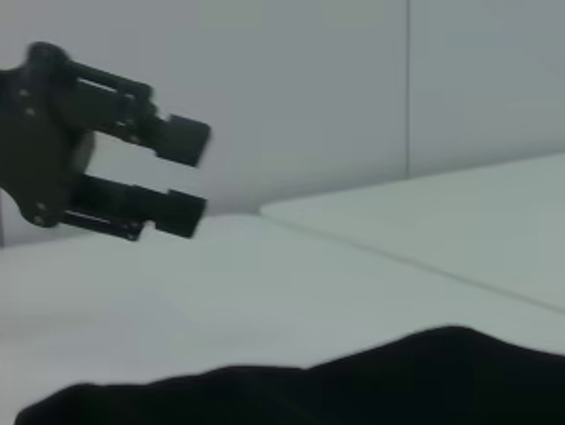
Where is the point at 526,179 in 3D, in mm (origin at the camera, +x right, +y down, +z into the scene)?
(226, -31, 1056)

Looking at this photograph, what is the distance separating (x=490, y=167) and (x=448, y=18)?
15.3 cm

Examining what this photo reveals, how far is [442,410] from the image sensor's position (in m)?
0.519

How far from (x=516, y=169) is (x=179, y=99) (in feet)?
1.160

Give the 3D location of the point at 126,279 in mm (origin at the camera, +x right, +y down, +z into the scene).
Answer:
(-103, 44, 762)

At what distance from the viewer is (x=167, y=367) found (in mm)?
598

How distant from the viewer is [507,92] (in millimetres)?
1138

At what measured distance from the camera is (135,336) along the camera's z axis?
2.128ft

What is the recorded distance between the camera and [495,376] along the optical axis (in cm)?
56.2

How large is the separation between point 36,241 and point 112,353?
0.955 ft

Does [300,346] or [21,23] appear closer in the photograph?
[300,346]

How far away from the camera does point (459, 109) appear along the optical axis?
110.9 cm

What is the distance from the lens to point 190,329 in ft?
2.155

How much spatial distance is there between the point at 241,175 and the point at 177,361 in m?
0.395

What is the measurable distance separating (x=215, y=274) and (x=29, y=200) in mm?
266

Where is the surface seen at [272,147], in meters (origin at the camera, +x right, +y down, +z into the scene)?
(-0.009, -0.057, 0.997)

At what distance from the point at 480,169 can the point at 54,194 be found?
658 mm

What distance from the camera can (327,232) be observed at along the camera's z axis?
87.8 cm

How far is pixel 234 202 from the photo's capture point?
0.988 metres
